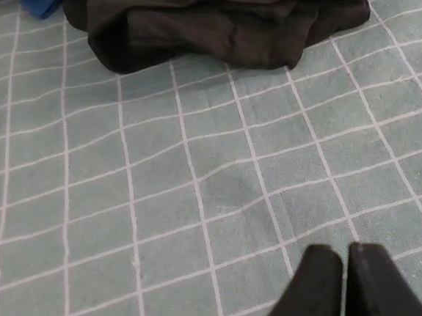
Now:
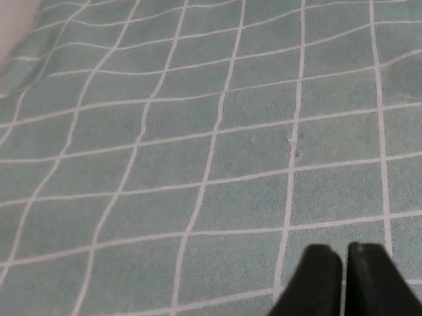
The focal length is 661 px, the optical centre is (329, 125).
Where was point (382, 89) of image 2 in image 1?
[202, 202]
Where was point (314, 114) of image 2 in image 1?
[150, 235]
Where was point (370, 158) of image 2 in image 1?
[202, 269]
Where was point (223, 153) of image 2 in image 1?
[77, 285]
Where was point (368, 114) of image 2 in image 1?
[194, 228]
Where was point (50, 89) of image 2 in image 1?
out of view
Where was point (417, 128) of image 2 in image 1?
[234, 237]
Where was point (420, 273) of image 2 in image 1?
out of view
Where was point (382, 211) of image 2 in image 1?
out of view
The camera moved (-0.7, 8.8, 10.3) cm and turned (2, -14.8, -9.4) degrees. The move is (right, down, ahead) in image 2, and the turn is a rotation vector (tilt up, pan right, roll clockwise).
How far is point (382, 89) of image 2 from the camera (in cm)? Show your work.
Same point in image 1: (202, 202)
Lens distortion: small
Without the rotation = (202, 202) rotated by (-2, 14.8, 9.4) degrees = (361, 216)
Shift in y = 216 - 89 = 127 px
Pixels from centre = 216 - 125 = 91 px
Depth = (focal length · move down - pixels from centre · move ahead) / shift = (661 · 8.8 - 91 · 10.3) / 127 = (5816.8 - 937.3) / 127 = 4879.5 / 127 = 38.4 cm
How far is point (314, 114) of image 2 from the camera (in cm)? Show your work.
Same point in image 1: (150, 235)
Lens distortion: small
Without the rotation = (150, 235) rotated by (-2, 14.8, 9.4) degrees = (307, 238)
Shift in y = 238 - 114 = 124 px
Pixels from centre = 238 - 125 = 113 px
Depth = (focal length · move down - pixels from centre · move ahead) / shift = (661 · 8.8 - 113 · 10.3) / 124 = (5816.8 - 1163.9) / 124 = 4652.9 / 124 = 37.5 cm
